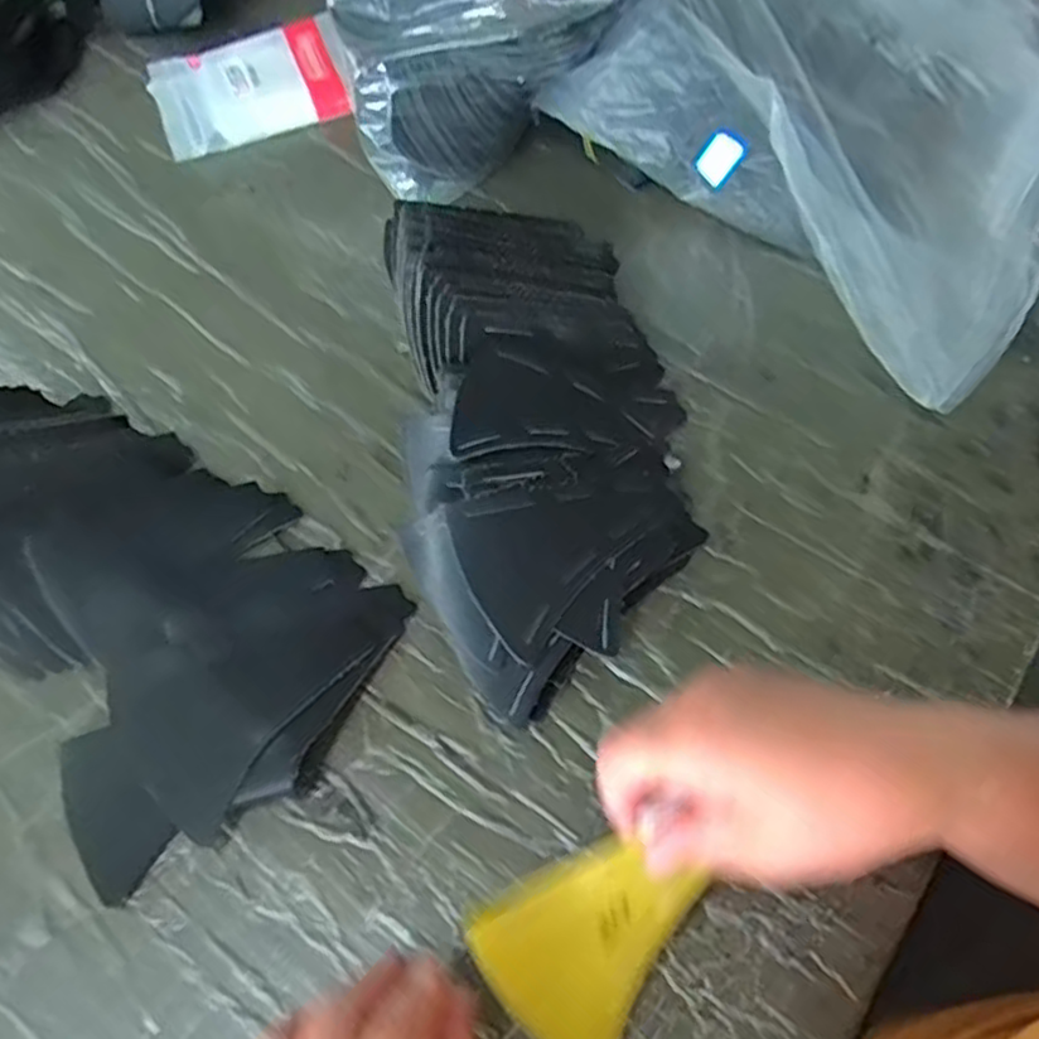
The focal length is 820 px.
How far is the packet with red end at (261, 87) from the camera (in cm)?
65.5
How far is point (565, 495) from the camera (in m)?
0.42
